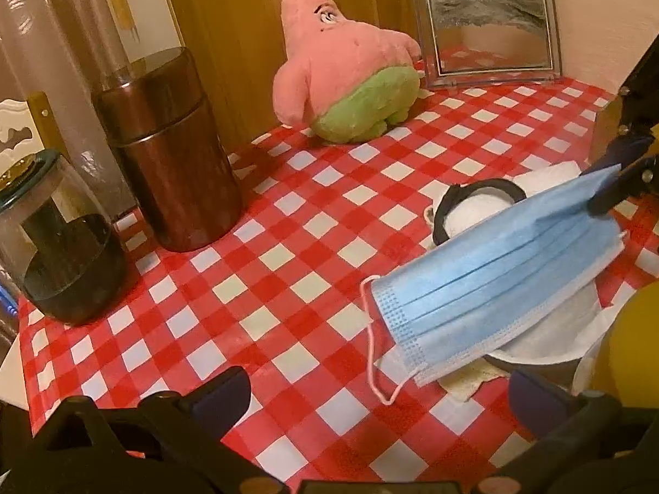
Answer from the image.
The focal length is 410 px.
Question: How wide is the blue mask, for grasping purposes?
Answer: 2.6 inches

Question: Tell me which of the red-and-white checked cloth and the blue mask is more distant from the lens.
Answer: The red-and-white checked cloth

